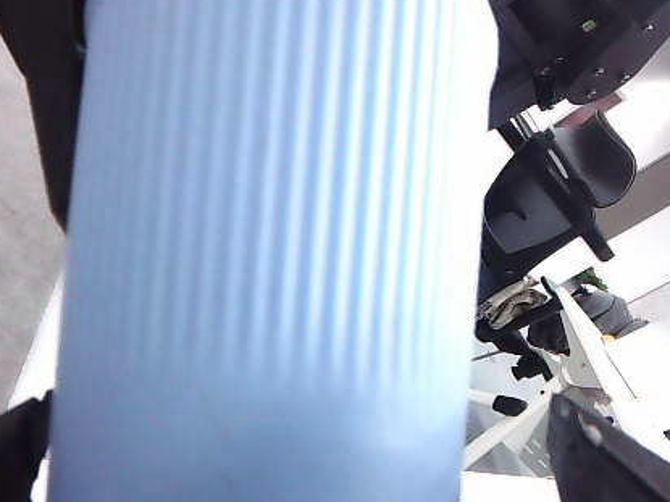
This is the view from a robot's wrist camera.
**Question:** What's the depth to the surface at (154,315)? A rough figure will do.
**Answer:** Around 3 in.

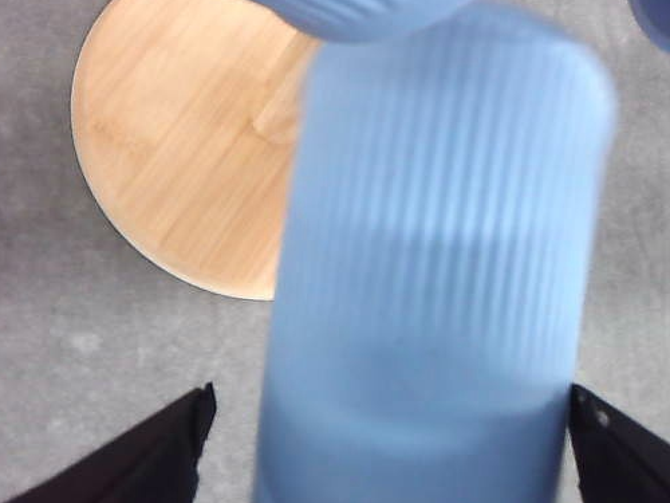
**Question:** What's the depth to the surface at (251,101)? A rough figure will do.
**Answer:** Around 10 in.

